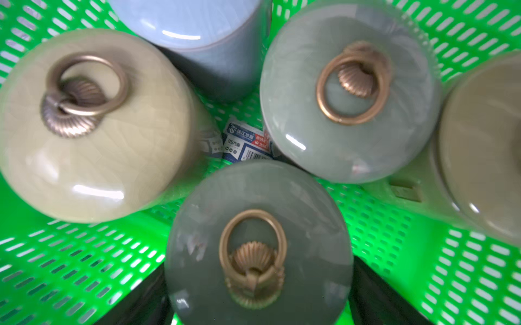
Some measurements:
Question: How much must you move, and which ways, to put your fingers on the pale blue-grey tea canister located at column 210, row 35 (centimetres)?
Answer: left by 2.3 cm / up by 9.8 cm / forward by 3.1 cm

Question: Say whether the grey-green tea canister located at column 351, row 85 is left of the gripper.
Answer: no

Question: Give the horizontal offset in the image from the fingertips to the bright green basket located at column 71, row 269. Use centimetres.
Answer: left by 11.0 cm

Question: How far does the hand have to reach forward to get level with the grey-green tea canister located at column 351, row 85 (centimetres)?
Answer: 0.9 cm

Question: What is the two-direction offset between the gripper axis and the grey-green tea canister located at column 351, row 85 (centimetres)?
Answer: right by 3.3 cm / up by 8.1 cm

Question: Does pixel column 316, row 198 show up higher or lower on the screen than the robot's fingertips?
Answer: higher

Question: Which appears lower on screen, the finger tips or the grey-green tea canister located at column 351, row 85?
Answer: the finger tips

